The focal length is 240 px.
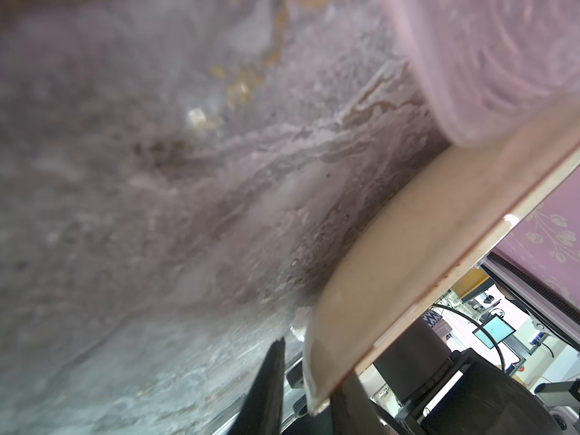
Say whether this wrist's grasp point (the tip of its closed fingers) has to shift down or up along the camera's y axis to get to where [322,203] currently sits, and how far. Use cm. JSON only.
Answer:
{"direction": "up", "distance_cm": 5.3}

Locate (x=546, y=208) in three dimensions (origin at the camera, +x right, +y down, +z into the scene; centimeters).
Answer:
(39.1, -1.2, 34.4)

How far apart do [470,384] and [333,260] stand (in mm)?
176

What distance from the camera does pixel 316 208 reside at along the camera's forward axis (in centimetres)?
7.1

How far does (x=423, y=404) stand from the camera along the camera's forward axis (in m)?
0.185

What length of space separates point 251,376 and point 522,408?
0.595ft

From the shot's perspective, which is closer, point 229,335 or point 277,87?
point 277,87

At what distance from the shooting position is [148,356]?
72mm

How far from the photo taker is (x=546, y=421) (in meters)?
0.150

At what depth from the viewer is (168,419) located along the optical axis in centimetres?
11.4

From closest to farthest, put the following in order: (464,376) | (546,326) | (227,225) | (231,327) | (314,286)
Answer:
(227,225), (231,327), (314,286), (464,376), (546,326)

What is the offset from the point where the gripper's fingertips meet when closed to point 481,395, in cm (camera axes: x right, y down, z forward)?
(13.4, 7.2, 7.5)

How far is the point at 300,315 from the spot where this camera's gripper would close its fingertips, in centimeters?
3.0

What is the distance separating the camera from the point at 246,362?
4.91 inches

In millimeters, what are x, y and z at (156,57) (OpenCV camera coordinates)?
(-16, -18, 31)

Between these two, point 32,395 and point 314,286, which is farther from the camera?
point 314,286

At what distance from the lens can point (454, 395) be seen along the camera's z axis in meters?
0.181

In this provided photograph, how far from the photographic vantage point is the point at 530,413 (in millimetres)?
153

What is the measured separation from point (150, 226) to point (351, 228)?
0.070 meters

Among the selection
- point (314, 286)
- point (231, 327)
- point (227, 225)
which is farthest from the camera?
point (314, 286)

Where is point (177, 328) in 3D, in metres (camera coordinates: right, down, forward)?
(-0.031, 0.029, 0.071)

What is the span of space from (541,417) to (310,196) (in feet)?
0.729

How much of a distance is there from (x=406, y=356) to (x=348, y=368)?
17.2 cm

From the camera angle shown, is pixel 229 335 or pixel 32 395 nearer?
pixel 32 395

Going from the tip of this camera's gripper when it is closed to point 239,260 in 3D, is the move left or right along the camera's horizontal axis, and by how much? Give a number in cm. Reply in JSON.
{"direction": "left", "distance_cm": 1.9}

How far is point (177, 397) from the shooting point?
0.103m
